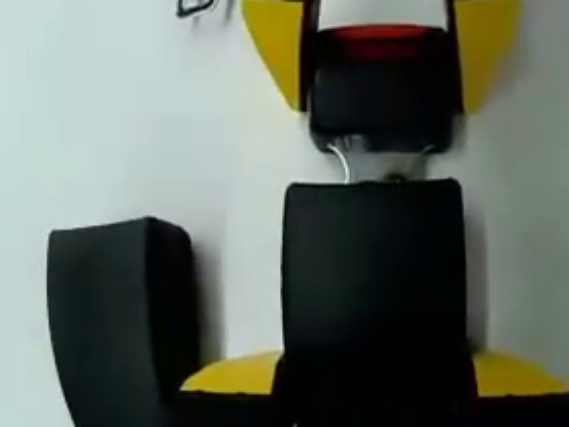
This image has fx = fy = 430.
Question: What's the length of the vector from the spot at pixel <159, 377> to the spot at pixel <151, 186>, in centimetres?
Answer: 8 centimetres or so.

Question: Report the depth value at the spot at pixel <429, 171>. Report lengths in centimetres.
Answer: About 15 centimetres.

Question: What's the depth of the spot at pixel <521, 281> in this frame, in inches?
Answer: That's 5 inches.

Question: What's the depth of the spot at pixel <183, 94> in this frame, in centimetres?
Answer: I'd say 18 centimetres.

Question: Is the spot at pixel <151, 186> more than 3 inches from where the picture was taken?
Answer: Yep.

